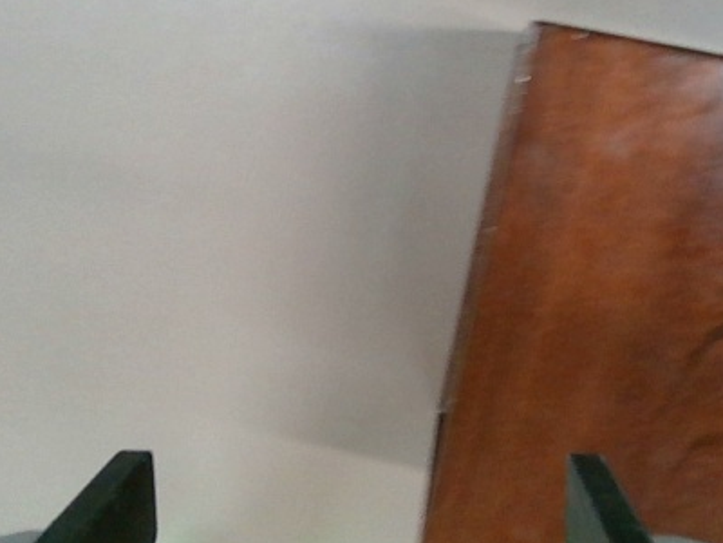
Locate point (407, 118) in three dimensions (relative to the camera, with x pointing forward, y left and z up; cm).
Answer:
(57.9, -3.9, 12.8)

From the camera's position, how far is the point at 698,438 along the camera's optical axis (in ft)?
1.289

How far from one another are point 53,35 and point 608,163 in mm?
497

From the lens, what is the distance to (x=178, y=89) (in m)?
0.608

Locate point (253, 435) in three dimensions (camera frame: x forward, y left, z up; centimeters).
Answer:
(69.7, 10.3, -15.7)

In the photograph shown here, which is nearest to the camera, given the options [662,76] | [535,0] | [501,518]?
[662,76]

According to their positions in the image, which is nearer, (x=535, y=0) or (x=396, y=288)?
(x=535, y=0)

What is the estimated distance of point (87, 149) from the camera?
25.18 inches

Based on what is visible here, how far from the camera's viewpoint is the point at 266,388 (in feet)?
2.228

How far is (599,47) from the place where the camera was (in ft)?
1.123

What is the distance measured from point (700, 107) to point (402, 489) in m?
0.470

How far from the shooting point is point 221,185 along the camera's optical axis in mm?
627

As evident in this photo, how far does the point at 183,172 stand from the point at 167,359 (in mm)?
183

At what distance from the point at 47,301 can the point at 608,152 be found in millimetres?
554

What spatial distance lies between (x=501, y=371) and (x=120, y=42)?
43.5cm

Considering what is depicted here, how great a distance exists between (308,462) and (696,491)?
0.386 metres

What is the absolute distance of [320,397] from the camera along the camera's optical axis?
2.202 ft

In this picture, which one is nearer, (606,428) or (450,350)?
(606,428)

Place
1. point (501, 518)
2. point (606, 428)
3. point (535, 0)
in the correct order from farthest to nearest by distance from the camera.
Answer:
point (535, 0), point (501, 518), point (606, 428)

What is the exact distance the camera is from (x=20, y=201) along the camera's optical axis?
26.28 inches

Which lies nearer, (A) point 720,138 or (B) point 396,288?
(A) point 720,138

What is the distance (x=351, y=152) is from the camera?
0.596 meters

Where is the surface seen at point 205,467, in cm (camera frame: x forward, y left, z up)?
(71.8, 15.4, -19.3)
